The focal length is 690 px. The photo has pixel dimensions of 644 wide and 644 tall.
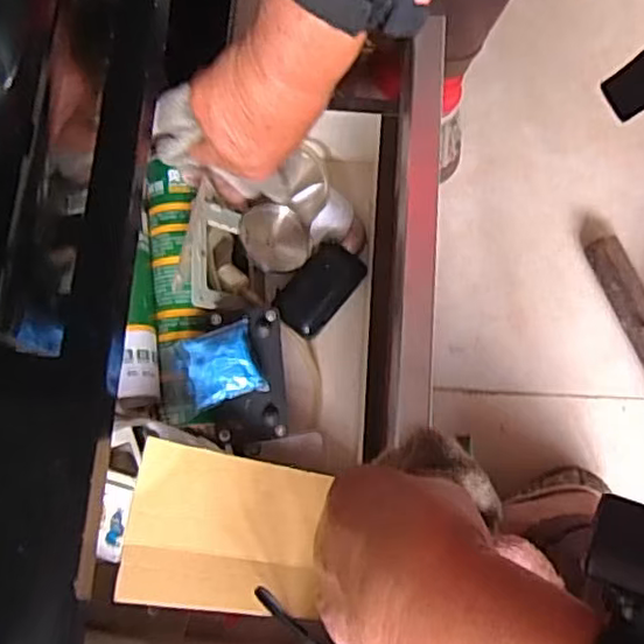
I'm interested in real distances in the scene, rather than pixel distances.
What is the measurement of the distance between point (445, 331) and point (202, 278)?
0.919 feet

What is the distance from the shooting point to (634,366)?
681 millimetres

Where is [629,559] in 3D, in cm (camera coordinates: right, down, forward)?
(10.1, 7.8, 22.7)

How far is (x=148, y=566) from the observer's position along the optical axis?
1.376 feet

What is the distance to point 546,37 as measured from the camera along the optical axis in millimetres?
757

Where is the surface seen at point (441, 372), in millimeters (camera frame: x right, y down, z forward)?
(118, 50, 683)

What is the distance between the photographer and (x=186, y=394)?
0.511m

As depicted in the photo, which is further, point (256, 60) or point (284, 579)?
point (284, 579)

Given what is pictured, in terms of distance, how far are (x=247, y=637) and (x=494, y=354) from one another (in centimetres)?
35.5

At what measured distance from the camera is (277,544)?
0.470 metres

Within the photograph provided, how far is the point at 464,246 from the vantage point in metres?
0.712

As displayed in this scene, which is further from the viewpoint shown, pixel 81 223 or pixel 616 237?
pixel 616 237

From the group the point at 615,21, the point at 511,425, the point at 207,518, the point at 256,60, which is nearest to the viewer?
the point at 256,60

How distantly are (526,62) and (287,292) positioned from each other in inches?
16.55

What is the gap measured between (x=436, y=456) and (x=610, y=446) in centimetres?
38.5

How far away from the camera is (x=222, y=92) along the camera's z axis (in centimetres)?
42.8

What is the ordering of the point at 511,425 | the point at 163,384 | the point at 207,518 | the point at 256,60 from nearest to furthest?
1. the point at 256,60
2. the point at 207,518
3. the point at 163,384
4. the point at 511,425

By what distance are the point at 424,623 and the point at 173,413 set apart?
314 millimetres

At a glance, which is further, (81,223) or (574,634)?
(81,223)

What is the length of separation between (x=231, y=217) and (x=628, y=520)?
0.389m

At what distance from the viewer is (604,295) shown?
69.6 cm

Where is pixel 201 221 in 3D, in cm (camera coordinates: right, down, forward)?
(-9.1, -7.6, 51.9)

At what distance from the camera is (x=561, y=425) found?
0.671 m
